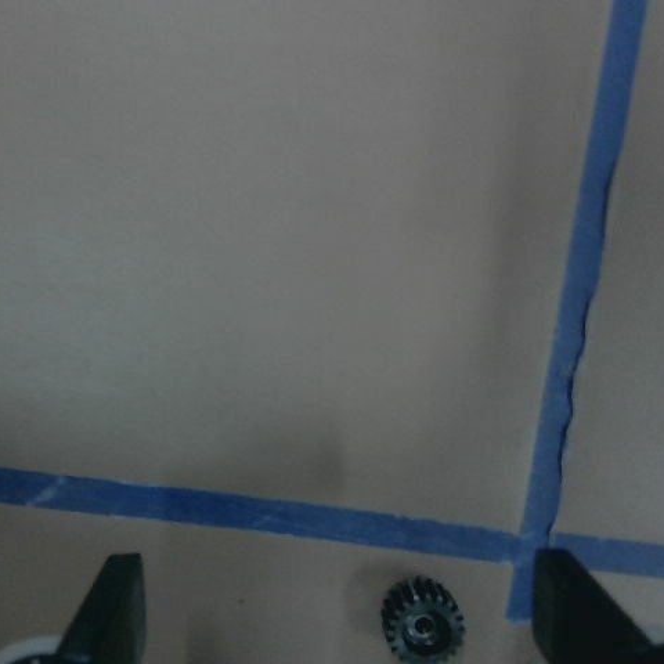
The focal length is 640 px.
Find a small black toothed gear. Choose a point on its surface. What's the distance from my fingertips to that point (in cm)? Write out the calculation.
Where the fingertips would meet: at (334, 564), depth ≈ 16.0 cm
Small black toothed gear: at (423, 623), depth ≈ 17.5 cm
Ahead = object depth − fingertip depth = 17.5 − 16.0 = 1.5 cm
Right of the fingertips ≈ 2.6 cm
Down from the fingertips ≈ 2.1 cm
Total distance = √(ahead² + right² + down²) = √(1.5² + 2.6² + 2.1²) = 3.7 cm
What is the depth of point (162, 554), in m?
0.175
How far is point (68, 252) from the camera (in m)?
0.170
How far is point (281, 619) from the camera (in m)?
0.177
